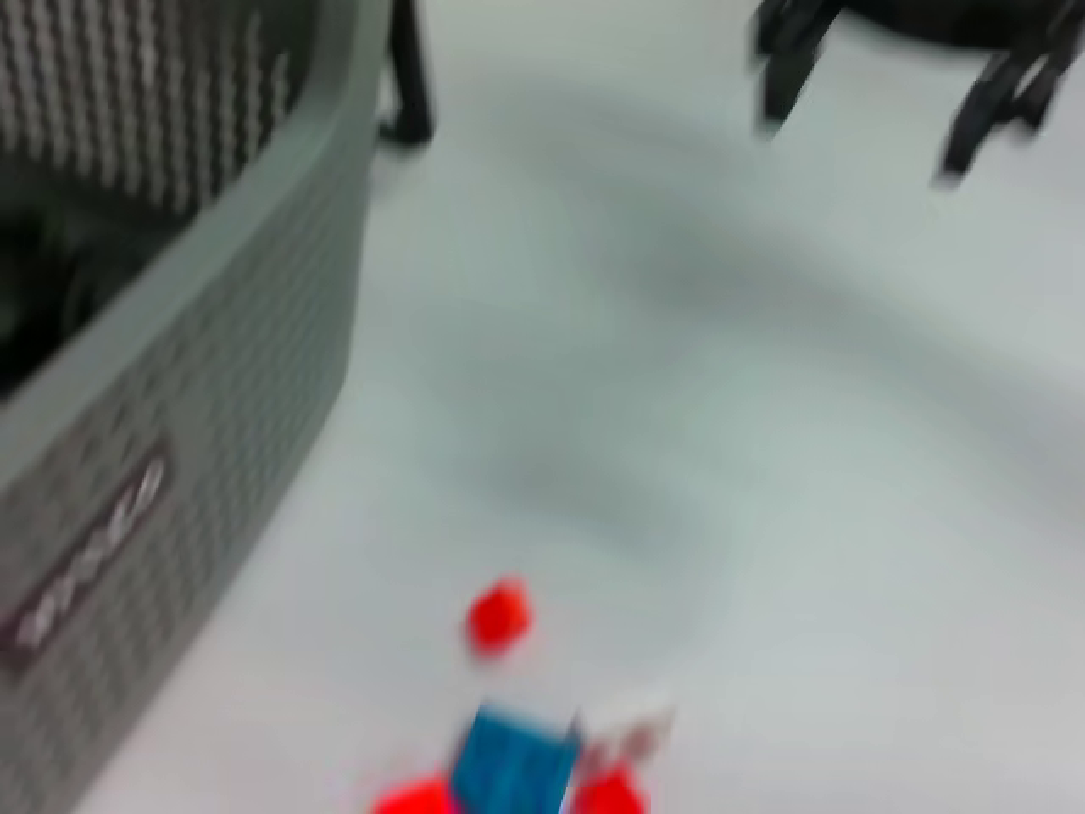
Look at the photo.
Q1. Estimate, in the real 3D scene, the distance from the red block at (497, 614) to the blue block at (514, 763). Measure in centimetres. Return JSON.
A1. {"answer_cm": 4.7}

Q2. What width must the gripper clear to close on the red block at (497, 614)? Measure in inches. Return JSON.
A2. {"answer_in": 1.0}

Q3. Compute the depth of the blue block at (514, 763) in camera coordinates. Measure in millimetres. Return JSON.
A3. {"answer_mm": 297}

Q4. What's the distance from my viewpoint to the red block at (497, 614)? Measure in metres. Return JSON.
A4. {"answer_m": 0.325}

